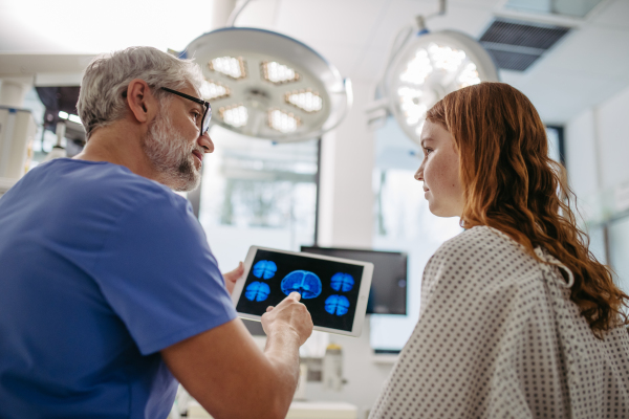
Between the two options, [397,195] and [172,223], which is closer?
[172,223]

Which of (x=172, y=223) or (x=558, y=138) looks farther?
(x=558, y=138)

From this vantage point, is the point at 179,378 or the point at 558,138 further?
the point at 558,138

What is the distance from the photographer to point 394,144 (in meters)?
4.29

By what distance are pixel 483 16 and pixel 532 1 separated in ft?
0.98

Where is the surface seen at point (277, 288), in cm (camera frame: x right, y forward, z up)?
(-10, 133, -22)

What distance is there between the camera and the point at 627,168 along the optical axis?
385 centimetres

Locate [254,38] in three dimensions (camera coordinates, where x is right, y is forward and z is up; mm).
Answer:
(-163, 1307, 462)

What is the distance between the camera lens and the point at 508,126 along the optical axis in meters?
0.99

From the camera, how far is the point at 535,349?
0.76 metres

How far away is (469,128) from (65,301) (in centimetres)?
81

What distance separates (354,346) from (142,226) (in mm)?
2861

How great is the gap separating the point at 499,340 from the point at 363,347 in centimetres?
277

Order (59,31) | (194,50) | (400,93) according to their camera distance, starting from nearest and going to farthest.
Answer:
(194,50) < (400,93) < (59,31)

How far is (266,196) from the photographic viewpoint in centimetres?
404

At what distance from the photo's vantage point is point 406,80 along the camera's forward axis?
175 cm

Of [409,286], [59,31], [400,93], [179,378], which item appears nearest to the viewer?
[179,378]

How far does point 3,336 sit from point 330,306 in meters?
0.75

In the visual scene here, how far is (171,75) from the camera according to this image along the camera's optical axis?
1105 mm

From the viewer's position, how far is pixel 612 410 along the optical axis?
0.85 m

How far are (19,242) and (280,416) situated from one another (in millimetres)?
513

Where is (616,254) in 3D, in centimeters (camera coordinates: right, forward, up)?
(247, 395, -36)

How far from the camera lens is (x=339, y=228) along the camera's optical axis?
11.9ft
